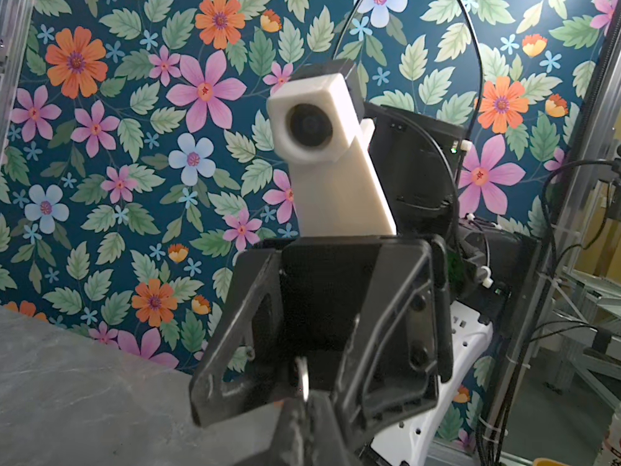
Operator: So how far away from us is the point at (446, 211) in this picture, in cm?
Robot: Maybe 27.7cm.
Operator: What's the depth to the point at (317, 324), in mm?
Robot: Depth: 214mm.
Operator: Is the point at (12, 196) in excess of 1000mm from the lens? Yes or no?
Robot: No.
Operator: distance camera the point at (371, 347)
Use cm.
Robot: 14.4cm or so.
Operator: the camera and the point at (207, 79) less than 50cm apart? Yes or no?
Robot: No.
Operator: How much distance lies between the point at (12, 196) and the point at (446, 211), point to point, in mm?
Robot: 834mm
